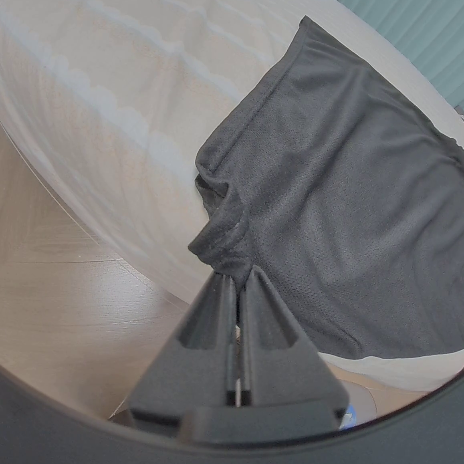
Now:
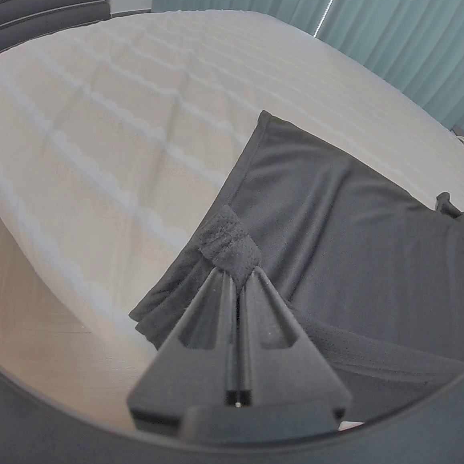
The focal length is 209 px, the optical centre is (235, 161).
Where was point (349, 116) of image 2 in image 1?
[366, 54]
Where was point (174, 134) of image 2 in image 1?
[213, 16]
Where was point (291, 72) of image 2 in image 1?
[311, 9]
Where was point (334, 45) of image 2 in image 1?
[349, 6]
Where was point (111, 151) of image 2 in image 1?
[152, 15]
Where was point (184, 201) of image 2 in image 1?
[228, 60]
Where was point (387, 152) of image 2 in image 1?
[400, 91]
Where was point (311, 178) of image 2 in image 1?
[340, 77]
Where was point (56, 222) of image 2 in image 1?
[89, 59]
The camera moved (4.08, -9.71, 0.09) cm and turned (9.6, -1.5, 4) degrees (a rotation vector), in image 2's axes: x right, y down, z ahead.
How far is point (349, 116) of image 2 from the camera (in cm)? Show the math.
In image 1: (366, 54)
Lens distortion: too large to triangulate
Estimated depth ≈ 43.7 cm
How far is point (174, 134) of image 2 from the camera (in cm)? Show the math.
In image 1: (213, 16)
Lens distortion: too large to triangulate
Estimated depth ≈ 23.8 cm
